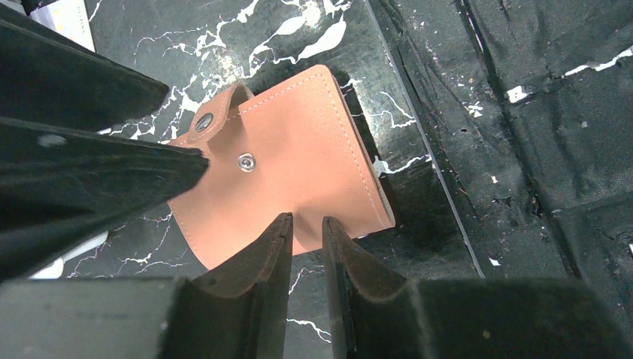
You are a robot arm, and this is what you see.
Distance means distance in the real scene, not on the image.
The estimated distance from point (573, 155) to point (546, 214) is 27 millimeters.
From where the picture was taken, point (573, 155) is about 128 millimeters away.
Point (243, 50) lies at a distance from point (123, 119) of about 68 millimeters.
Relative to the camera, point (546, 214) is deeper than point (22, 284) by 106 millimeters.
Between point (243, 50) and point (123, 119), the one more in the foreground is point (123, 119).
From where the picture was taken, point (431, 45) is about 143 millimeters away.
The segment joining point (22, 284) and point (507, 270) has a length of 175 millimeters.
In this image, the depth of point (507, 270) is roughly 155 millimeters.
